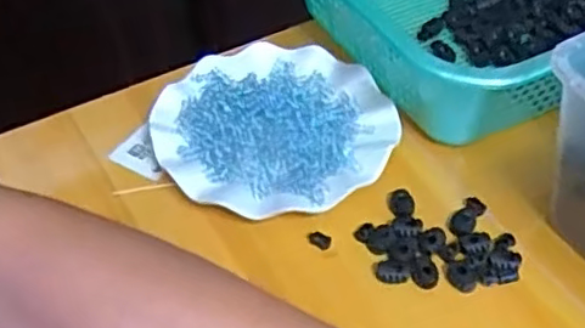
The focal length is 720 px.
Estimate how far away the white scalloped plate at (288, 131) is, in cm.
56.9
